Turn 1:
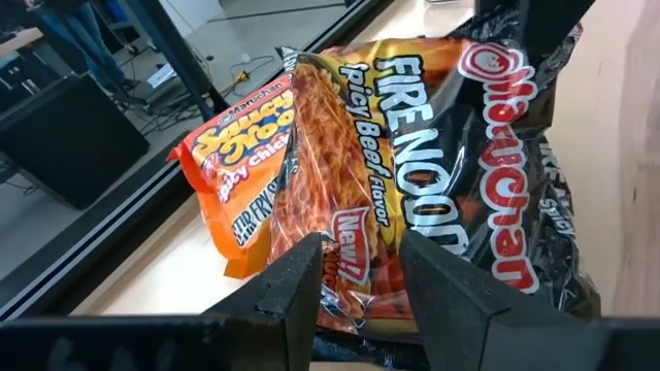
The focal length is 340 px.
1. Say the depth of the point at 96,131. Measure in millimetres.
~1940 millimetres
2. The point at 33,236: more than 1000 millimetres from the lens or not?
yes
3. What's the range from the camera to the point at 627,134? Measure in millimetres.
~145 millimetres
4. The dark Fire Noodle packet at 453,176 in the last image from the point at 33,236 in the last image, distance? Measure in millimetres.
~2589 millimetres
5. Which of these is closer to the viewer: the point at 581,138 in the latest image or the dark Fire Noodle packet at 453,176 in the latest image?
the dark Fire Noodle packet at 453,176 in the latest image
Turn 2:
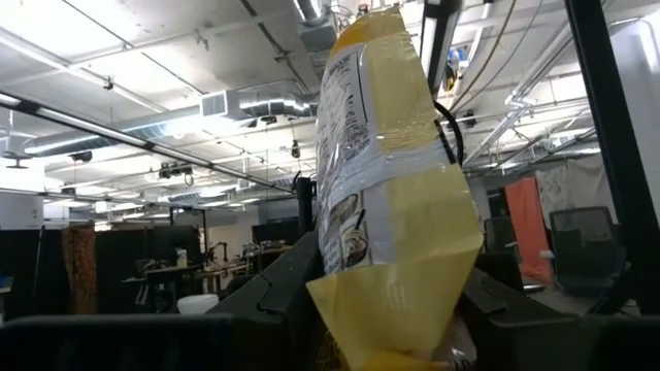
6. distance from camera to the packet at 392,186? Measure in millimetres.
~71 millimetres
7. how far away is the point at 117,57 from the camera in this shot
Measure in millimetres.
~2974 millimetres
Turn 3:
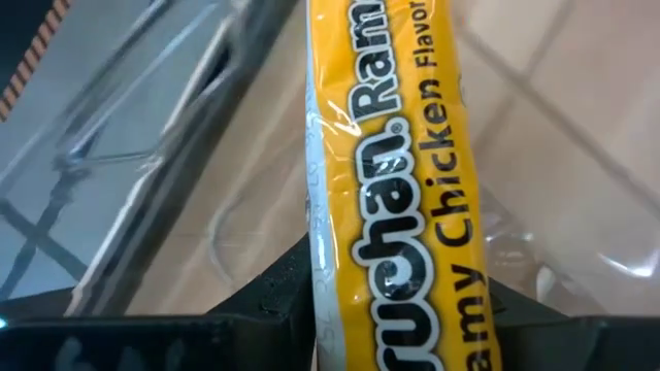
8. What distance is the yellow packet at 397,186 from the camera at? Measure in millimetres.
~58 millimetres
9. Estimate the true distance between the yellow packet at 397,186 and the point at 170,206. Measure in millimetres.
~204 millimetres
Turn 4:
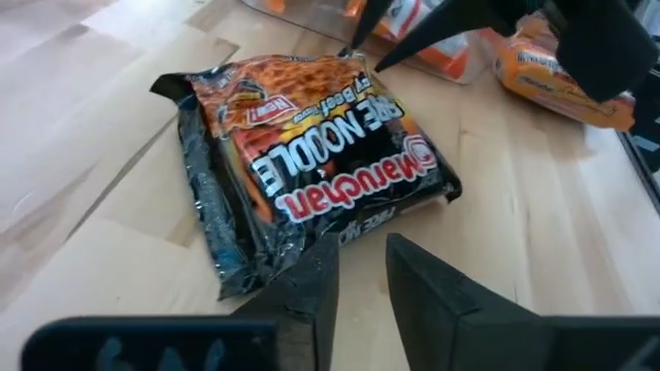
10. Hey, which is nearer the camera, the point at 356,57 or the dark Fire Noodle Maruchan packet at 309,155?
the dark Fire Noodle Maruchan packet at 309,155
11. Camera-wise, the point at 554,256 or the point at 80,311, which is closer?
the point at 80,311
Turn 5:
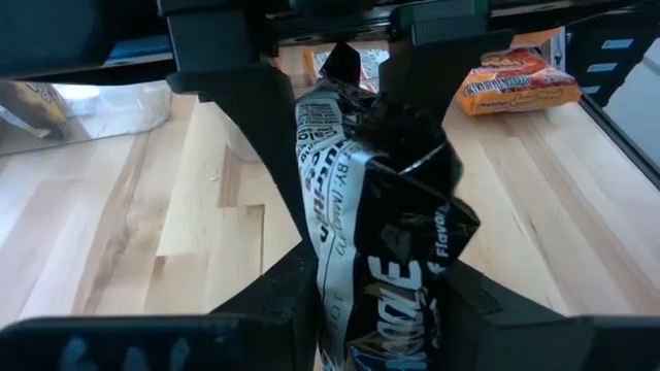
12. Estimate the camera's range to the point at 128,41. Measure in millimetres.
~104 millimetres
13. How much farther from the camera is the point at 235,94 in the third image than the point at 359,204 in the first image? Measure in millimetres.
106 millimetres
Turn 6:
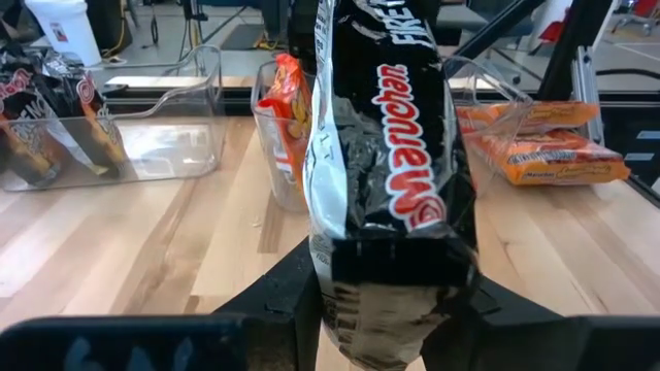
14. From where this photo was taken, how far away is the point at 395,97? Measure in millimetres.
~70 millimetres
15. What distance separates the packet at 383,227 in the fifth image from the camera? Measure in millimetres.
~67 millimetres
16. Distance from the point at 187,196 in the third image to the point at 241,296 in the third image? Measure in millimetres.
~174 millimetres
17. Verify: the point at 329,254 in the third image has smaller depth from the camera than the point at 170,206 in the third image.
yes
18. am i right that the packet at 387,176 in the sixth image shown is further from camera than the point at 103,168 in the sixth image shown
no
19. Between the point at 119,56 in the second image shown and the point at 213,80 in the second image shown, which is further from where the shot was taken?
the point at 213,80 in the second image shown
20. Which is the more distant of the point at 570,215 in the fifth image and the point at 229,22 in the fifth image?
the point at 570,215 in the fifth image
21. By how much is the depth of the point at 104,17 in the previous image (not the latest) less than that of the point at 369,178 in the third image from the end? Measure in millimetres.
83 millimetres
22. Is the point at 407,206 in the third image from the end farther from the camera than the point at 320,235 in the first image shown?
yes
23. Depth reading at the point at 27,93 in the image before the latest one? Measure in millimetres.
~314 millimetres
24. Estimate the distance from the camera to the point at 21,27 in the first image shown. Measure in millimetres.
~1862 millimetres
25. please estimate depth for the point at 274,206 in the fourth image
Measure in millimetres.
~143 millimetres
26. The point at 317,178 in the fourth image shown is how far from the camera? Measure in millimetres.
~155 millimetres
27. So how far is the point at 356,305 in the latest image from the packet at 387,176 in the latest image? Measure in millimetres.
~26 millimetres
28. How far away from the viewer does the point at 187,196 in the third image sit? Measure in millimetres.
~220 millimetres
